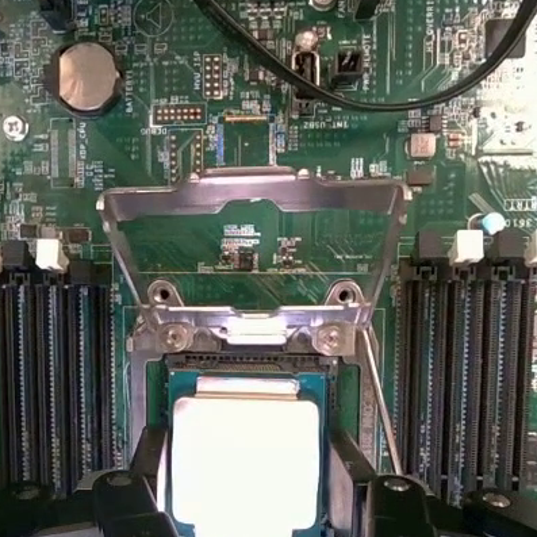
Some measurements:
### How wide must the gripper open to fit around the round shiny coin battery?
~0.023 metres.

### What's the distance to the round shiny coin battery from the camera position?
~0.161 metres.

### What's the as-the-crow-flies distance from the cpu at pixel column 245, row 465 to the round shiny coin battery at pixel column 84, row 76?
~0.123 metres.

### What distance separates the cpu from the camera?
~0.143 metres.

